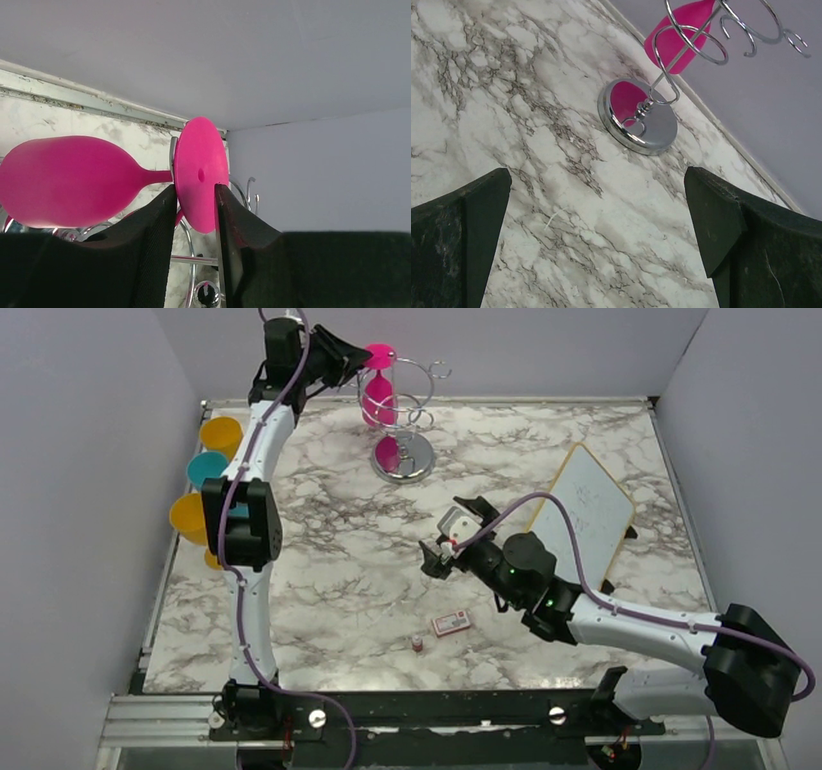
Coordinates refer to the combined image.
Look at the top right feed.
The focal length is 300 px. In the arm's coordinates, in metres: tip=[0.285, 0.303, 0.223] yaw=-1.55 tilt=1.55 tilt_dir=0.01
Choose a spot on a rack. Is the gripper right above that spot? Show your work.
Rack: at (640, 116)
Spot straight below the gripper: (509, 271)
Offset right in the picture ≈ 0.155 m
Offset up in the picture ≈ 0.243 m
Picture right, in the arm's axes = (cos(yaw), sin(yaw)) = (cos(-1.55), sin(-1.55)) = (0.021, -1.000)
Picture up, in the arm's axes = (-sin(yaw), cos(yaw)) = (1.000, 0.021)
Move = offset right * picture right + offset up * picture up = 0.155 * (0.021, -1.000) + 0.243 * (1.000, 0.021) = (0.246, -0.150) m
Goal = tip + move = (0.285, 0.303) + (0.246, -0.150) = (0.531, 0.153) m
Length of the move = sqrt(0.246^2 + (-0.150)^2) = 0.288 m
Lined up (within 0.02 m)? 0.288 >= 0.02, so no
